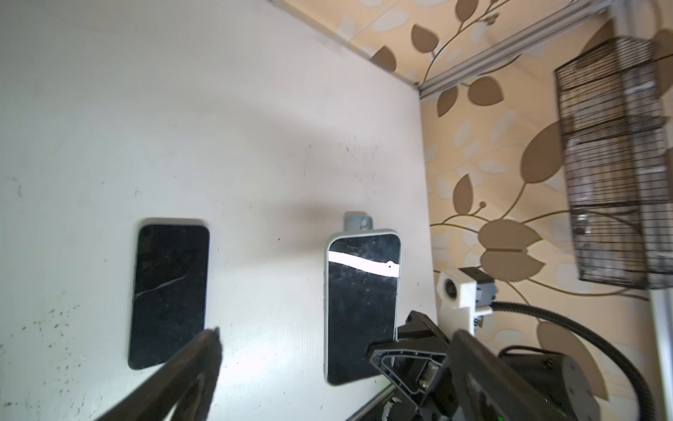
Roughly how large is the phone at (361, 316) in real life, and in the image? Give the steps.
Actual size ≈ 15.6 cm
Edge pixels: (359, 379), (364, 231)
Apparent size = √((364 − 359)² + (379 − 231)²) = 148 px
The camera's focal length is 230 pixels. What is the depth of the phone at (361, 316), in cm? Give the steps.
Distance from the camera = focal length × actual size ÷ apparent size = 230 × 15.6 ÷ 148 = 24.2 cm
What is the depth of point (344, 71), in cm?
51.2
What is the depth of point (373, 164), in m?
0.55
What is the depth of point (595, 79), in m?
0.46
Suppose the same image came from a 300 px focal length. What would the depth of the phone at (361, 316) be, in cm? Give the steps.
Distance from the camera = focal length × actual size ÷ apparent size = 300 × 15.6 ÷ 148 = 31.6 cm
